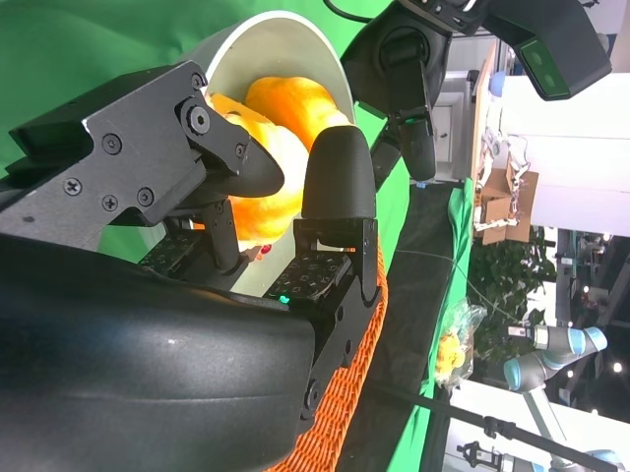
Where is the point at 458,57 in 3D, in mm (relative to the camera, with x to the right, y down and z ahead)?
(805, -1032, 2201)

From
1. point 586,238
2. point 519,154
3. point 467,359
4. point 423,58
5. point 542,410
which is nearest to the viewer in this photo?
point 423,58

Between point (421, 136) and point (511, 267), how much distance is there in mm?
4474

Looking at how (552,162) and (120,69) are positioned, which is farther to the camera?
(552,162)

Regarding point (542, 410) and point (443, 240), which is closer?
point (443, 240)

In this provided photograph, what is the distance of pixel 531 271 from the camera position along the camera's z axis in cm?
426.7

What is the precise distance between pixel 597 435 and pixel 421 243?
3.925ft

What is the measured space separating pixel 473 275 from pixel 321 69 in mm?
4325

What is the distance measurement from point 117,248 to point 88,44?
120 mm

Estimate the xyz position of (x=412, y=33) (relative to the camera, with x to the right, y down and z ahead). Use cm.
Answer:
(6.8, -14.7, 27.7)

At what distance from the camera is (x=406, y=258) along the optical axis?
3.806ft

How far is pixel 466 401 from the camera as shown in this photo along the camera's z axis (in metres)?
1.803

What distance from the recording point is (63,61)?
0.681 ft

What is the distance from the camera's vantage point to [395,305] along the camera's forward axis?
105.9 cm

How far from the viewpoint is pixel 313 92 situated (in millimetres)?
272

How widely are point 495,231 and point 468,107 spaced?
0.778 meters

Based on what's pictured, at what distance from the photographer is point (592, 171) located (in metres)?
2.231

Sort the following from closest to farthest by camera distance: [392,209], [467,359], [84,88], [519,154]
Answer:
[84,88] → [392,209] → [467,359] → [519,154]

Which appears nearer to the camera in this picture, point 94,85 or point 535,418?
point 94,85

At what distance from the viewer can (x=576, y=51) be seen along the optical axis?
0.251 metres

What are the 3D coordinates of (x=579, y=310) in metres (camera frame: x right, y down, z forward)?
(3.084, 0.892, 4.490)

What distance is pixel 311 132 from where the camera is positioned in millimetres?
264

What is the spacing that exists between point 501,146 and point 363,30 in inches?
84.84
